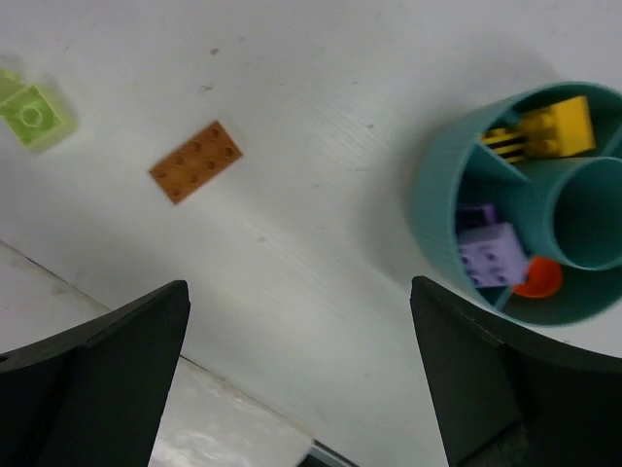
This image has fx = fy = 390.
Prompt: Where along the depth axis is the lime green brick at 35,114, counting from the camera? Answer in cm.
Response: about 25.4cm

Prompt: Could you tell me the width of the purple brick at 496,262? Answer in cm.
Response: about 3.3cm

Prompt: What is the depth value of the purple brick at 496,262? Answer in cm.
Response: about 21.8cm

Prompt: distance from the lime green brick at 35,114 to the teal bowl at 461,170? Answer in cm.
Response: about 27.6cm

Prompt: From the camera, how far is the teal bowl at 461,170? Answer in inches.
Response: about 8.5in

